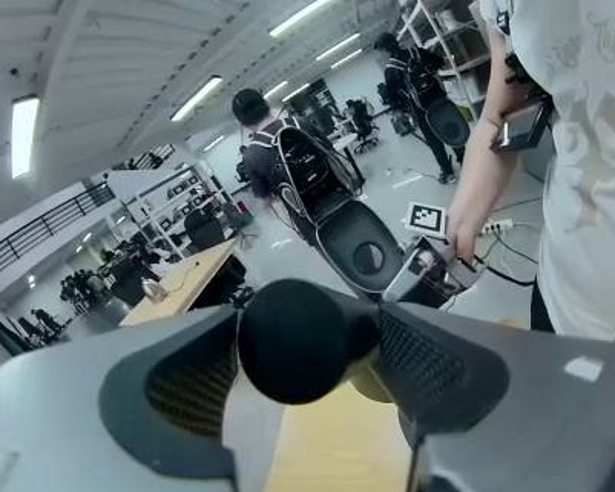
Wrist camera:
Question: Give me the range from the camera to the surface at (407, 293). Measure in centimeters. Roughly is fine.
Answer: It's roughly 34 centimeters from the lens.

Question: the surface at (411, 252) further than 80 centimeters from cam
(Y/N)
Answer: N

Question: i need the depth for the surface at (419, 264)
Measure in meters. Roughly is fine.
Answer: About 0.35 meters.

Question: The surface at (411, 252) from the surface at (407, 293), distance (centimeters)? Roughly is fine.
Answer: My estimate is 7 centimeters.

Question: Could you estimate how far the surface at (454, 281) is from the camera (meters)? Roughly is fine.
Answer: The camera is 0.34 meters from the surface at (454, 281).

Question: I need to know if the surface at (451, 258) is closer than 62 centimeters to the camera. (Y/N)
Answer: Y

